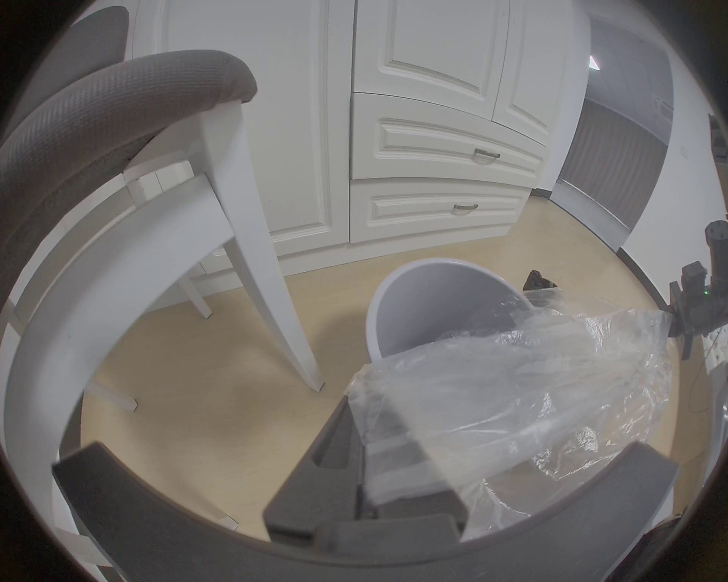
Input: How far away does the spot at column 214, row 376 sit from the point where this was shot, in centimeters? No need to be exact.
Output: 35
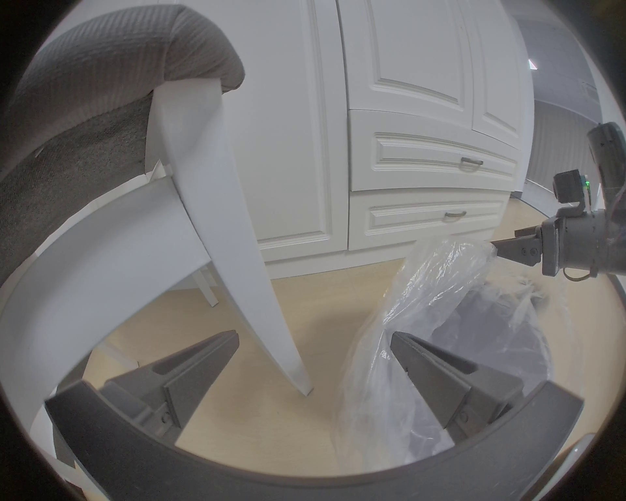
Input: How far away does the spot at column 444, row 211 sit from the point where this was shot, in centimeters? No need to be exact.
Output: 46
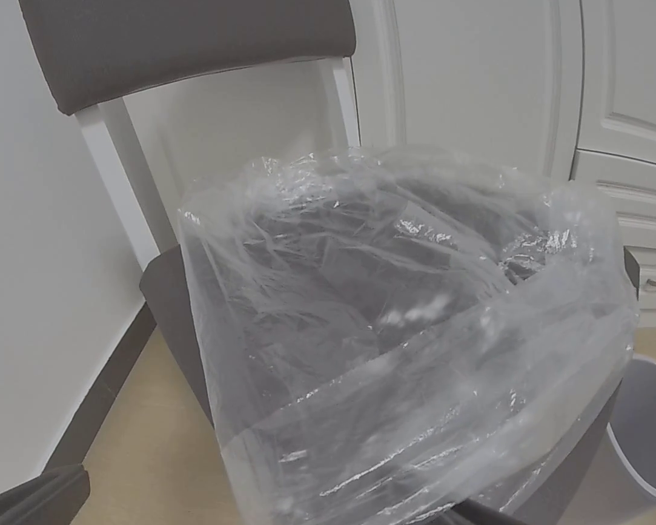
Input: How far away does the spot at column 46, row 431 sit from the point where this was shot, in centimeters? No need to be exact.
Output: 39
